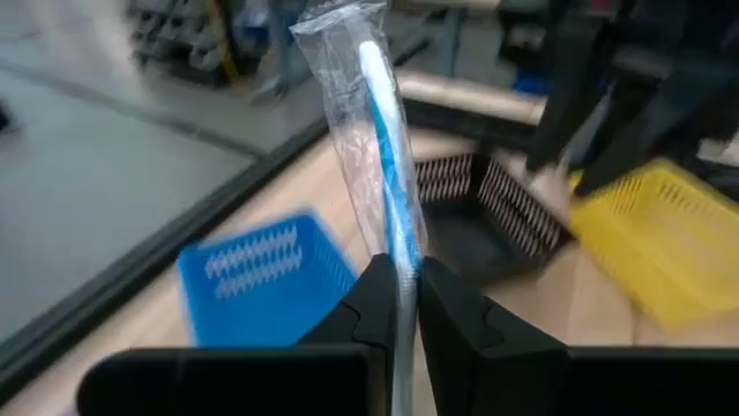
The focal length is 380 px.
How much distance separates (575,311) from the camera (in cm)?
30.7

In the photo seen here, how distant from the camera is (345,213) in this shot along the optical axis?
40.0 cm

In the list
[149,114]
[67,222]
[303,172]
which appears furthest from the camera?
[149,114]

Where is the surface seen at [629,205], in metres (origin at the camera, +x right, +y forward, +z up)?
(0.266, 0.382, 0.007)

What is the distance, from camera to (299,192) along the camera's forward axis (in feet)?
1.41

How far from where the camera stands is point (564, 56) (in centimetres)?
20.7

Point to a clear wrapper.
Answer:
[381, 150]

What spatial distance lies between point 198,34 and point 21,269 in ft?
6.17

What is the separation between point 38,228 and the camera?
5.501ft

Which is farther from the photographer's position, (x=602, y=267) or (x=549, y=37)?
(x=602, y=267)

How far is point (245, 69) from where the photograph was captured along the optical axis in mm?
3003

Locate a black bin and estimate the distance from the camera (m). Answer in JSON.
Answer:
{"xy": [485, 220], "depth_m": 0.389}

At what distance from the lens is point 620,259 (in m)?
0.31

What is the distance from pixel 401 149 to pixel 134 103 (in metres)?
3.13

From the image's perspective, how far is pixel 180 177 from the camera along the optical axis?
1964 mm

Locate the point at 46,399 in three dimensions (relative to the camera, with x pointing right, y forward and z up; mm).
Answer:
(-226, 257, -130)

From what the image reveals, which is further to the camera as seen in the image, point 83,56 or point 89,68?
point 83,56

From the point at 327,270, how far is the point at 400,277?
213 millimetres

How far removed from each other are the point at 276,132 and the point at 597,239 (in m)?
2.20
